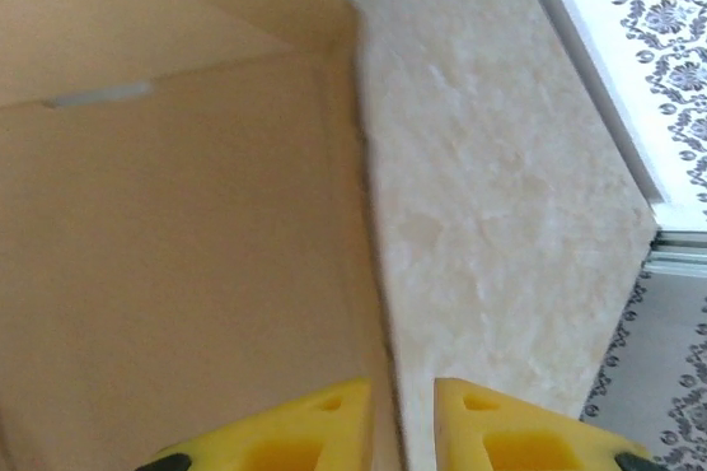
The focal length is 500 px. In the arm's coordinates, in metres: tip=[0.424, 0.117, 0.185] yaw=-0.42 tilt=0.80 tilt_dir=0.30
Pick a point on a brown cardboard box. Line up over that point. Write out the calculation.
Brown cardboard box: at (186, 278)
Where the gripper would land: (172, 301)
Offset right in the image ≈ 0.005 m
Offset up in the image ≈ 0.011 m
Image right, in the arm's axes = (cos(yaw), sin(yaw)) = (cos(-0.42), sin(-0.42)) = (0.913, -0.408)
Image up, in the arm's axes = (-sin(yaw), cos(yaw)) = (0.408, 0.913)
Move = offset right × image right + offset up × image up = 0.005 × (0.913, -0.408) + 0.011 × (0.408, 0.913) = (0.009, 0.008) m
Target = tip + move = (0.424, 0.117) + (0.009, 0.008) = (0.433, 0.125) m
Distance to move = √(0.009² + 0.008²) = 0.012 m
Lined up to begin with (within 0.02 m)? 0.012 < 0.02, so yes
